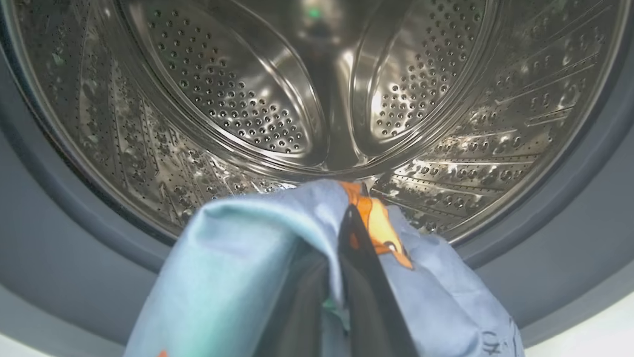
I want to know how far the spot at [419, 194] is from the camera.
A) 25 cm B) 15 cm C) 67 cm D) 41 cm

D

Am I right that the spot at [340, 143] is closer to the camera than the spot at [342, 62], or not?
A) No B) Yes

A

Give me the depth of the spot at [85, 191].
A) 51 cm B) 25 cm C) 18 cm D) 36 cm

C

Please report the distance between the lens and the spot at [591, 262].
A) 11 cm B) 15 cm C) 8 cm

B

From the camera's point of view, which is nearer: the spot at [540, 71] or the spot at [594, 96]?
A) the spot at [594, 96] B) the spot at [540, 71]

A

what is distance between the spot at [85, 191] and the spot at [419, 194]
A) 22 cm B) 36 cm

B

